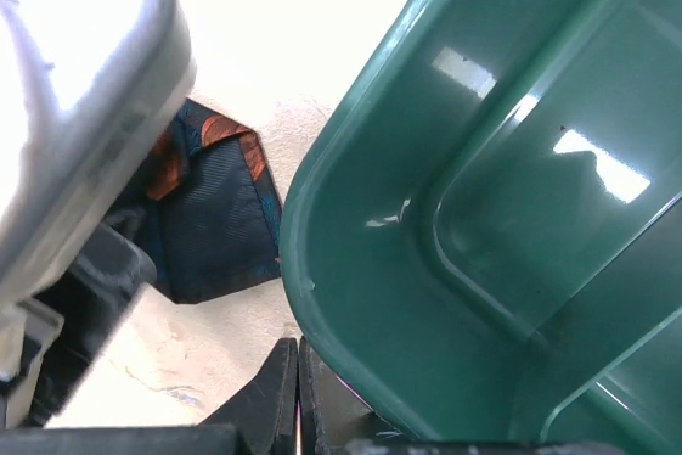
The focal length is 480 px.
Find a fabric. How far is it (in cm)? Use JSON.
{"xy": [199, 204], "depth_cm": 19.4}
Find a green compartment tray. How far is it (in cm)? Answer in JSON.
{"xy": [483, 217], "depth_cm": 15.2}
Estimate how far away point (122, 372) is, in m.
0.239
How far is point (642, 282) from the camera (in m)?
0.130
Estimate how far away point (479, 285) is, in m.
0.156
